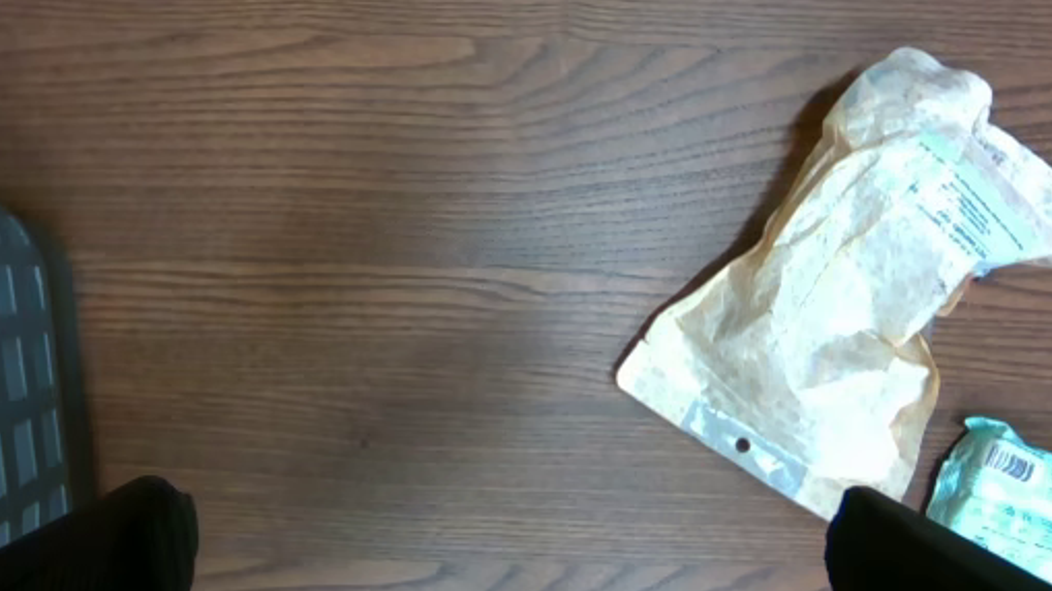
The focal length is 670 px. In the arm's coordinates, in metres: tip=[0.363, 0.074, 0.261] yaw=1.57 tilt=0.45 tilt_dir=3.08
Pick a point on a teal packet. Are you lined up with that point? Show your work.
Teal packet: at (1024, 503)
Where the gripper would land: (488, 337)
Error right in the image ≈ 0.282 m
Error up in the image ≈ -0.084 m
Image right, in the arm's axes = (cos(yaw), sin(yaw)) = (cos(1.57), sin(1.57)) = (0.001, 1.000)
Image up, in the arm's axes = (-sin(yaw), cos(yaw)) = (-1.000, 0.001)
Move = error right × image right + error up × image up = 0.282 × (0.001, 1.000) + (-0.084) × (-1.000, 0.001) = (0.084, 0.282) m
New position = tip + move = (0.363, 0.074) + (0.084, 0.282) = (0.447, 0.356) m
Length of the move = √(0.084² + 0.282²) = 0.294 m
Lined up (within 0.02 m)? 0.294 ≥ 0.02, so no
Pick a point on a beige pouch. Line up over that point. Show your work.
Beige pouch: at (780, 362)
Where the gripper would land: (488, 337)
Error right in the image ≈ 0.144 m
Error up in the image ≈ -0.009 m
Image right, in the arm's axes = (cos(yaw), sin(yaw)) = (cos(1.57), sin(1.57)) = (0.001, 1.000)
Image up, in the arm's axes = (-sin(yaw), cos(yaw)) = (-1.000, 0.001)
Move = error right × image right + error up × image up = 0.144 × (0.001, 1.000) + (-0.009) × (-1.000, 0.001) = (0.009, 0.144) m
New position = tip + move = (0.363, 0.074) + (0.009, 0.144) = (0.372, 0.218) m
Length of the move = √(0.009² + 0.144²) = 0.144 m
Lined up before the move (within 0.02 m)? 0.144 ≥ 0.02, so no
